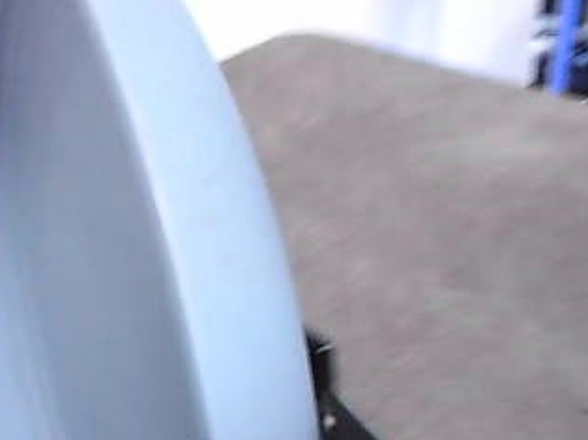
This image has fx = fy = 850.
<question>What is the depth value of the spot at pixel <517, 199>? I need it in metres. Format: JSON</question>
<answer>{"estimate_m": 0.698}</answer>
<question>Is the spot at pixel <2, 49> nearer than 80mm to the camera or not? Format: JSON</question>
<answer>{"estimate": false}</answer>
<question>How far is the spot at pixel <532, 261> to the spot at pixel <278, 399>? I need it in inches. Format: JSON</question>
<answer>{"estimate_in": 22.1}</answer>
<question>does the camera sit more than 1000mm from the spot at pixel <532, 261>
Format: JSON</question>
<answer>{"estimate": false}</answer>
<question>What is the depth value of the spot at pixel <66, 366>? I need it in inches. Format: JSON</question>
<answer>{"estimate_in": 8.4}</answer>
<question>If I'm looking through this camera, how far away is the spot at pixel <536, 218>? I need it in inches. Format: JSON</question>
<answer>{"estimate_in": 26.5}</answer>
